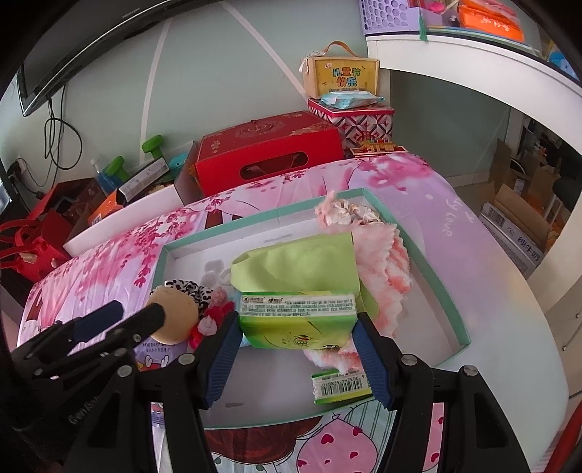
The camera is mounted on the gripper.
### How far does the point at [153, 95] lie from the point of view of this shot in inches? A rough figure will do.
17

### How far are the point at [183, 271] and the point at [141, 363] from each other in inches? A rough figure will do.
6

### Check whether the point at [170, 297] lies at a greater depth than the point at [483, 261]. Write 1 for yes and 0 for no.
0

### The point at [183, 271] — depth in inches? A rough figure will do.
11

### I'd like the distance from the camera to the point at [141, 363]. I need it in inches. A rough figure will do.
6

### In this picture, how far from the camera is the point at [470, 236] in inches? A rough figure will do.
9

